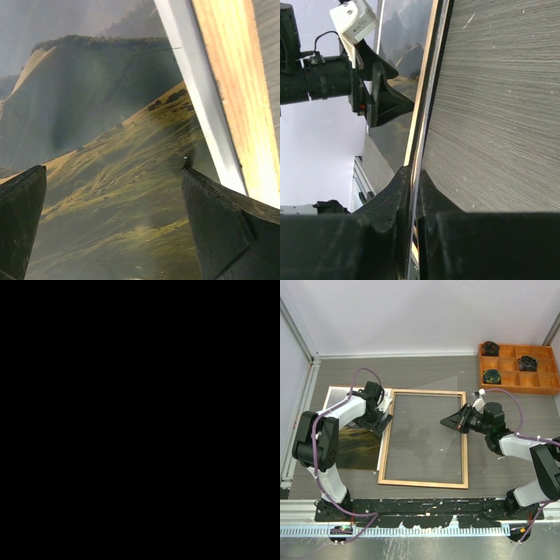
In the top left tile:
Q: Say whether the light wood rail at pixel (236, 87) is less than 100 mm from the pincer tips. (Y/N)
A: Y
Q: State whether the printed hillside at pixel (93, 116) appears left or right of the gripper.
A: Left
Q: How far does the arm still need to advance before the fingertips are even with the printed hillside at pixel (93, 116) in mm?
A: 16 mm
